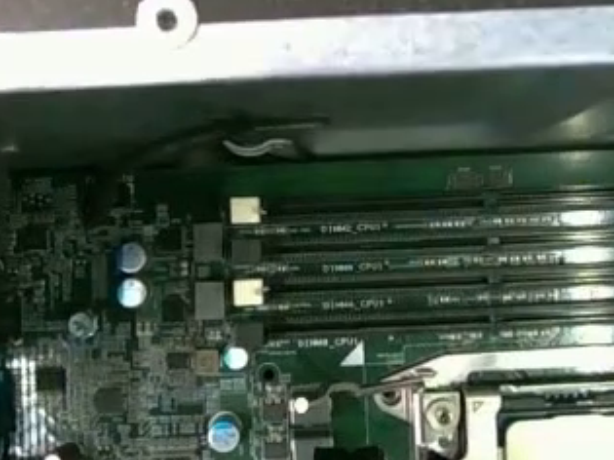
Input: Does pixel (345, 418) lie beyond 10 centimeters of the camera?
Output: yes
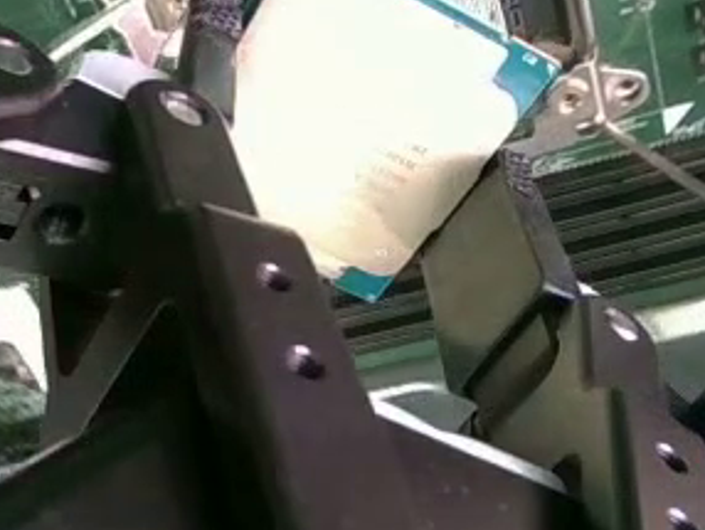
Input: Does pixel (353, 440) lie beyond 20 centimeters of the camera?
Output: no
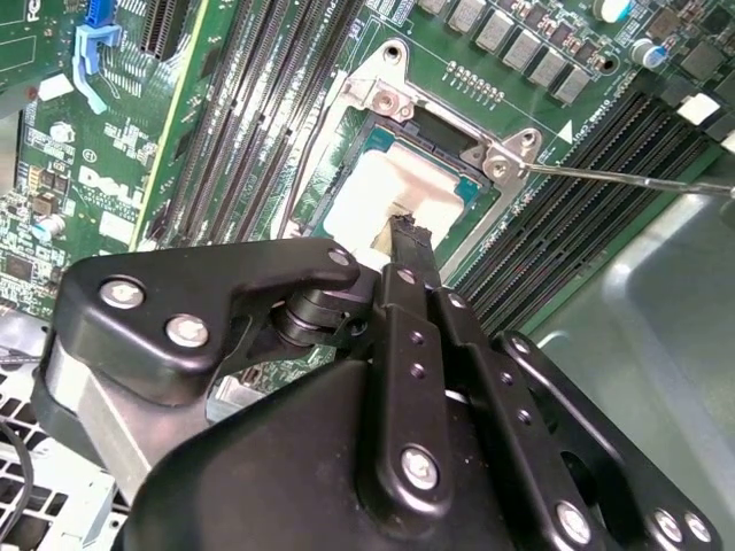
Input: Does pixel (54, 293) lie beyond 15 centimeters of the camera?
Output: yes
